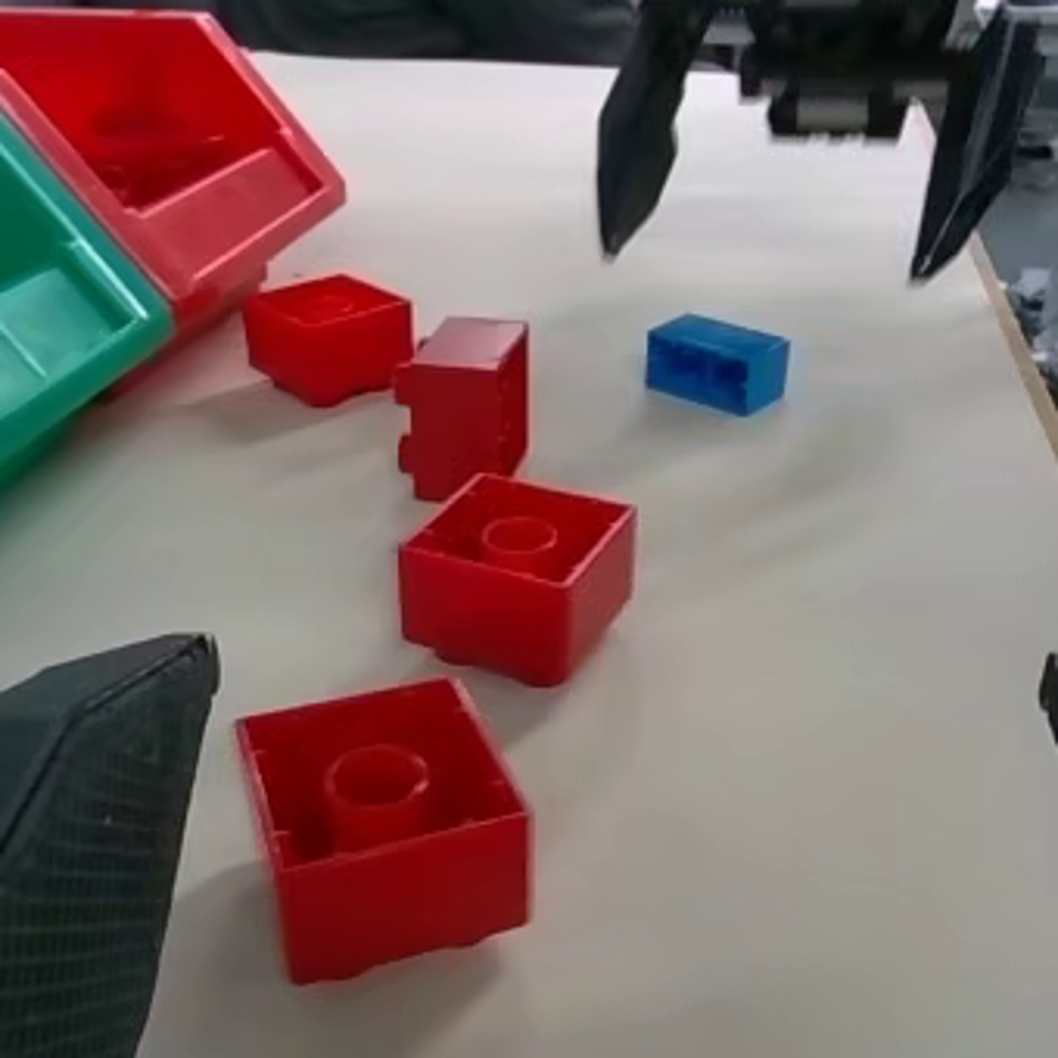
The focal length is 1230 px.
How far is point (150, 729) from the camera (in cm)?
8.7
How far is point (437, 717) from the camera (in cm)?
16.3
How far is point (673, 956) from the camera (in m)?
0.155
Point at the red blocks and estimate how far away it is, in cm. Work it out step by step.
Pixel: (381, 826)
Edges: (368, 691), (420, 954)
Size in the image = sqrt((420 - 368)^2 + (954 - 691)^2) = 268 px
True size ≈ 3.4 cm
Depth = focal length * true size / size in the image = 1230 * 3.4 / 268 = 15.6 cm
